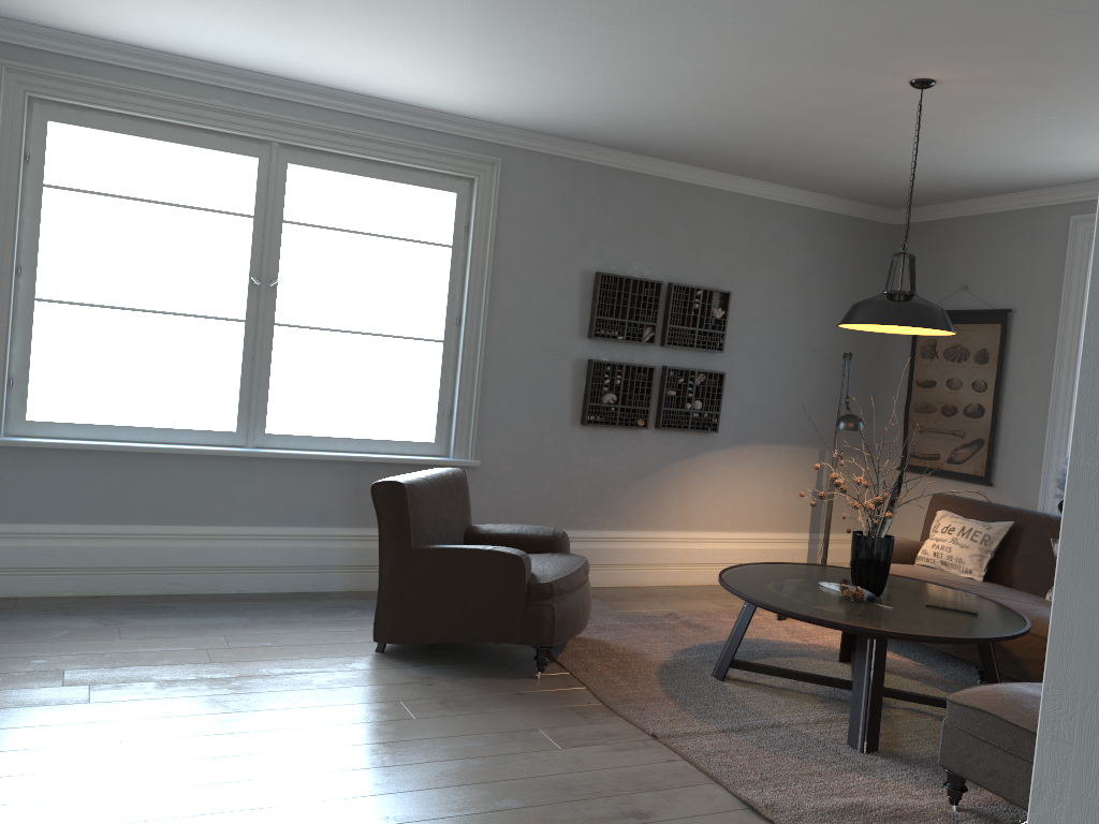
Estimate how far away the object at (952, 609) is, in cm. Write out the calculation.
Edge pixels: (926, 604), (978, 614)
Real size ≈ 22.6 cm
Size in pixels = sqrt((978 - 926)^2 + (614 - 604)^2) = 53 px
Focal length ≈ 950 px
Depth = focal length * real size / size in pixels = 950 * 22.6 / 53 = 405.1 cm
